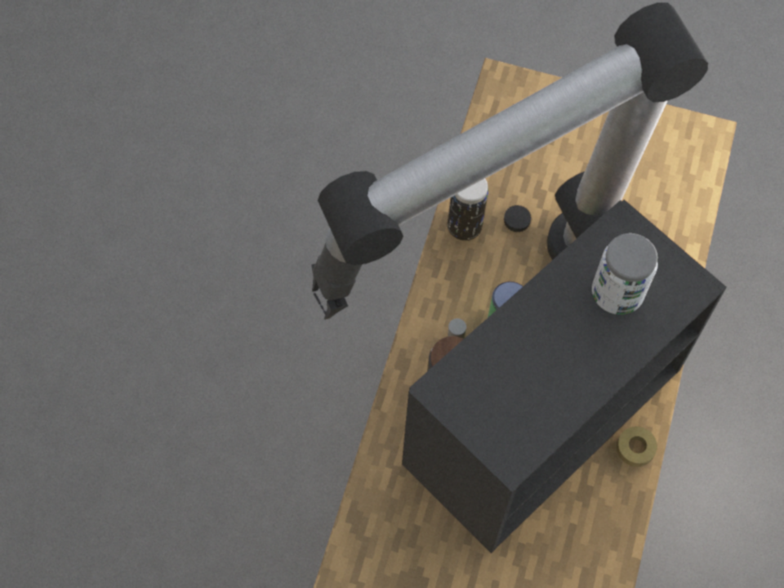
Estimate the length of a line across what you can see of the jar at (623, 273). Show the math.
Actual size ≈ 7.9 cm
Edges: (599, 263), (649, 284)
Size in the image = √((649 − 599)² + (284 − 263)²) = 54 px
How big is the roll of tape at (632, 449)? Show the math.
Actual size ≈ 7.1 cm
Edges: (622, 460), (650, 432)
Size in the image = √((650 − 622)² + (460 − 432)²) = 40 px
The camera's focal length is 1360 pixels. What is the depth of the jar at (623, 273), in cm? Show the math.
Depth = focal length × actual size / size in the image = 1360 × 7.9 / 54 = 199.0 cm
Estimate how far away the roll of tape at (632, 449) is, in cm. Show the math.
Depth = focal length × actual size / size in the image = 1360 × 7.1 / 40 = 241.4 cm
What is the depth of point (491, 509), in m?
2.12
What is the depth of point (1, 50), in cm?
351.7
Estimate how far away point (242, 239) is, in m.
3.29
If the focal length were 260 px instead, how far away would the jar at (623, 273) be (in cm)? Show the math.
Depth = focal length × actual size / size in the image = 260 × 7.9 / 54 = 38.0 cm
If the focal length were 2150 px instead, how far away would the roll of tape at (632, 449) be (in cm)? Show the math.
Depth = focal length × actual size / size in the image = 2150 × 7.1 / 40 = 381.6 cm
